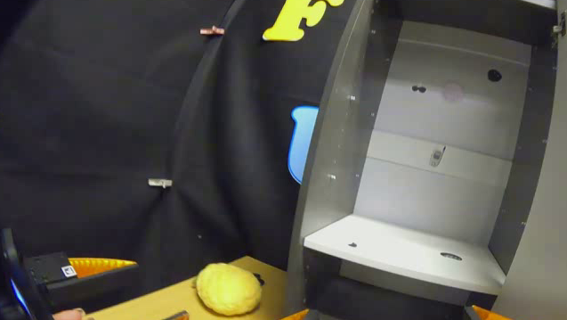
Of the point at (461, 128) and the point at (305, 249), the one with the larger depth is the point at (461, 128).
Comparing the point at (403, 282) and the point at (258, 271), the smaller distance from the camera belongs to the point at (403, 282).
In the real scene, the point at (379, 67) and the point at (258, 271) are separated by 73.0 centimeters, point to point.
